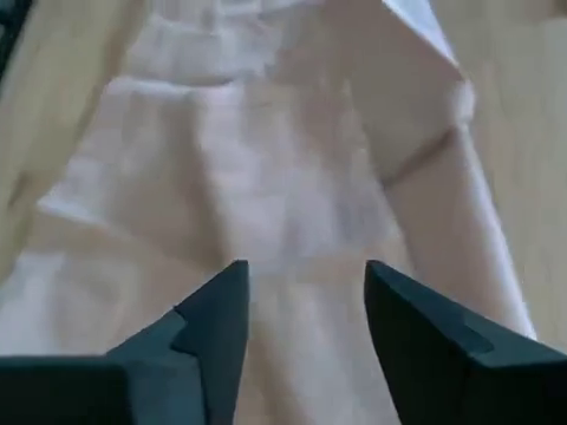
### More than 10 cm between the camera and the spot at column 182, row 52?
Yep

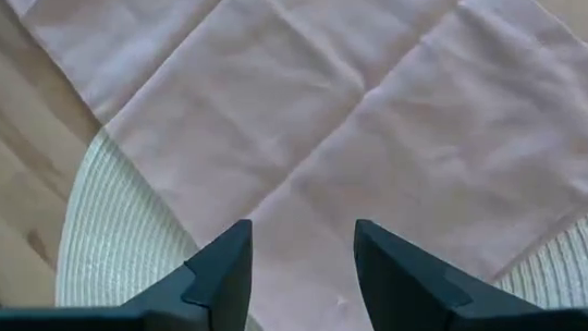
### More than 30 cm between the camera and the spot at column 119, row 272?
Nope

